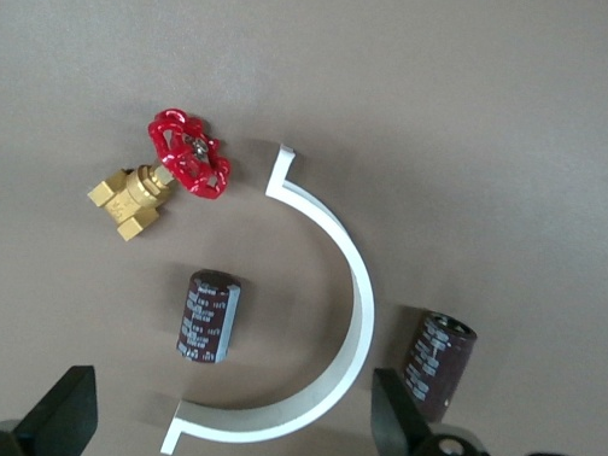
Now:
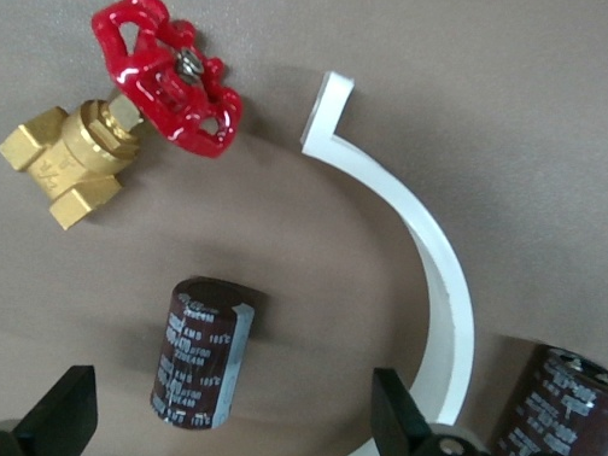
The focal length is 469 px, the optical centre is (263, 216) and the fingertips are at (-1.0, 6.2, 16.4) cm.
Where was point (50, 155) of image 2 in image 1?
[118, 197]
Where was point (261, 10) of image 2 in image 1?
[242, 106]
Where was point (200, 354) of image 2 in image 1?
[207, 314]
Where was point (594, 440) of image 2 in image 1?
[450, 365]
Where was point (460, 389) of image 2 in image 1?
[366, 342]
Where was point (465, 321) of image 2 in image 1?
[368, 300]
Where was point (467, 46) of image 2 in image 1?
[368, 124]
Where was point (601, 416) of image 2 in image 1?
[454, 350]
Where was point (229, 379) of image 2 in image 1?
[226, 330]
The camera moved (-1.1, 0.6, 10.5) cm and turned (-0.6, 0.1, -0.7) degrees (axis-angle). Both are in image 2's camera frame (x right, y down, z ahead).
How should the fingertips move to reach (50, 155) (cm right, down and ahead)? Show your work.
In image 1: (118, 197)
Lens distortion: small
Corrected for the turn = (118, 197) rotated by (0.6, -0.1, 0.7) degrees = (117, 190)
Shift in x = 117 - 50 = 67 px
Pixels from centre = 117 - 263 = -146 px
Depth = (focal length × move right - pixels from centre × move ahead) / shift = (469 × (-1.1) - (-146) × 10.5) / 67 = (-515.9 - (-1533)) / 67 = 1017.1 / 67 = 15.2 cm
Right of the camera = (x - centre x) × depth / focal length = (50 - 263) × 15.2 / 469 = -6.9 cm
Down from the camera = (y - centre y) × depth / focal length = (155 - 216) × 15.2 / 469 = -2.0 cm
From the fingertips = (right, down, depth) - fingertips = (-6.9, -2.0, 15.2) - (-1.0, 6.2, 16.4) = (-5.9, -8.2, -1.2) cm
Between the fingers? no
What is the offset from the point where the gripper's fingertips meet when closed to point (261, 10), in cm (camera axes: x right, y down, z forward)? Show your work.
In image 1: (242, 106)
Lens distortion: small
Corrected for the turn = (242, 106) rotated by (0.6, -0.1, 0.7) degrees = (243, 101)
Shift in y = 101 - 10 = 91 px
Pixels from centre = 101 - 216 = -115 px
Depth = (focal length × move down - pixels from centre × move ahead) / shift = (469 × 0.6 - (-115) × 10.5) / 91 = (281.4 - (-1207.5)) / 91 = 1488.9 / 91 = 16.4 cm
Right of the camera = (x - centre x) × depth / focal length = (261 - 263) × 16.4 / 469 = -0.1 cm
Down from the camera = (y - centre y) × depth / focal length = (10 - 216) × 16.4 / 469 = -7.2 cm
From the fingertips = (right, down, depth) - fingertips = (-0.1, -7.2, 16.4) - (-1.0, 6.2, 16.4) = (0.9, -13.4, 0.0) cm
Between the fingers? no
